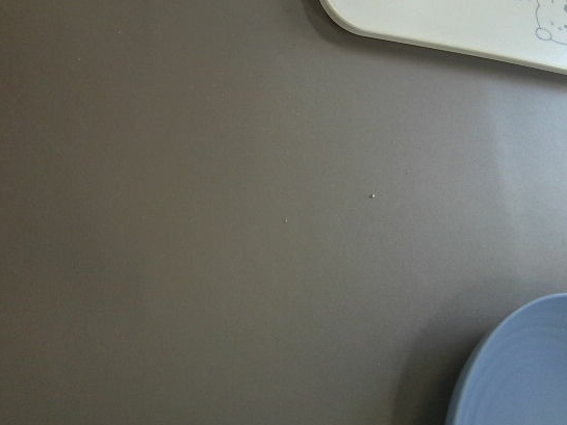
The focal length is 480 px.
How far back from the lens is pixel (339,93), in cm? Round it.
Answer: 33 cm
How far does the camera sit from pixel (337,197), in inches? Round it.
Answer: 12 in
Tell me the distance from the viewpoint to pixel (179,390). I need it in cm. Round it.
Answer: 25 cm
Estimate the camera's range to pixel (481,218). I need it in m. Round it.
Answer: 0.35 m
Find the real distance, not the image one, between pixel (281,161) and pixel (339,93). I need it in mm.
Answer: 69 mm
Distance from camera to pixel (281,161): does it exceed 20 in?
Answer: no
